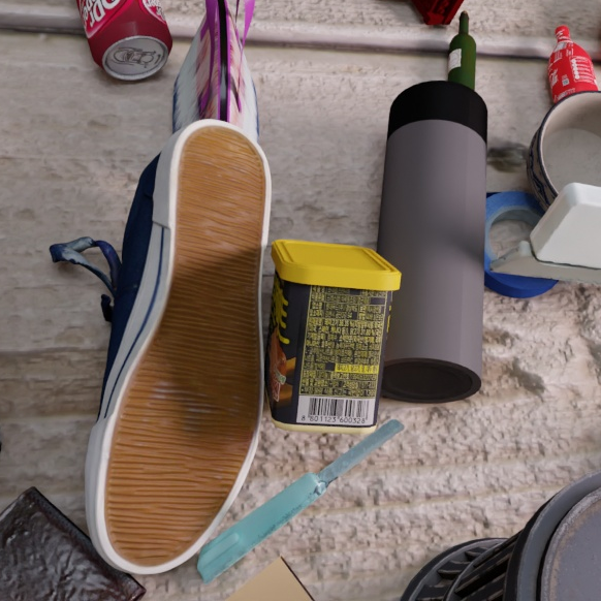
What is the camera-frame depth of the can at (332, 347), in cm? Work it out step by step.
Opposite edges: (335, 244), (336, 433)
True size parallel to the image plane ≈ 12.4 cm
Size in the image = sqrt((336 - 335)^2 + (433 - 244)^2) = 189 px
Focal length ≈ 950 px
Distance = focal length * true size / size in the image = 950 * 12.4 / 189 = 62.3 cm
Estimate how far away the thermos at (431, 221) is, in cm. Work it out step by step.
Opposite edges: (433, 81), (426, 402)
True size parallel to the image plane ≈ 24.6 cm
Size in the image = sqrt((433 - 426)^2 + (402 - 81)^2) = 321 px
Distance = focal length * true size / size in the image = 950 * 24.6 / 321 = 72.8 cm
